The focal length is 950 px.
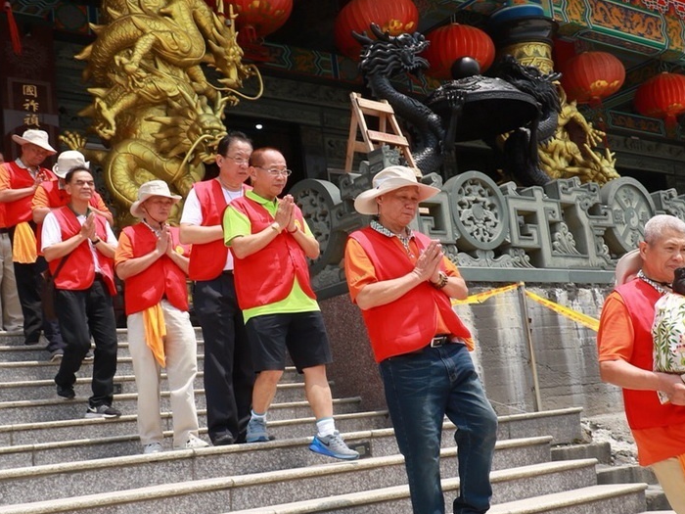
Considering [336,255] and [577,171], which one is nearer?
[336,255]

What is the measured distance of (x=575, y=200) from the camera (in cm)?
801

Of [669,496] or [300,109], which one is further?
[300,109]

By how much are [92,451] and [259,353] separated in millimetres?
982

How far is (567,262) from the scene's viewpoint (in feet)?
25.2

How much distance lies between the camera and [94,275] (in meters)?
5.58

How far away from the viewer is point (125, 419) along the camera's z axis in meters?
5.14

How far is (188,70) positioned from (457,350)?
16.7ft

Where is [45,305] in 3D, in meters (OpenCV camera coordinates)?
(-2.56, 0.43, 8.55)

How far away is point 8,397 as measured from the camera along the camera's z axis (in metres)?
5.54

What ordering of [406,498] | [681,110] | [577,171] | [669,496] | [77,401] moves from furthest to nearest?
[681,110] > [577,171] > [77,401] > [406,498] > [669,496]

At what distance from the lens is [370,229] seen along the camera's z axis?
13.2 ft

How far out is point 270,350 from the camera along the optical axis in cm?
450

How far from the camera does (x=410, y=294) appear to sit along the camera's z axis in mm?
3815

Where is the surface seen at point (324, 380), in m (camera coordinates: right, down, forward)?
(-0.08, 0.60, 4.62)

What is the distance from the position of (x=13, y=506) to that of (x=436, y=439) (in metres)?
1.60

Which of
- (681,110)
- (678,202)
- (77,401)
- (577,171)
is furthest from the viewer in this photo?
(681,110)

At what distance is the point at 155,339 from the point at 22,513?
145cm

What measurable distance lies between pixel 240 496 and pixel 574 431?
2.59m

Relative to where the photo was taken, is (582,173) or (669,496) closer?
(669,496)

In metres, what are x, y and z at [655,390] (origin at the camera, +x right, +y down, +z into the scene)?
(1.07, 0.46, 3.15)

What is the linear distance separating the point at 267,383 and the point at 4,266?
3314 mm

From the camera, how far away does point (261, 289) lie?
4.55m
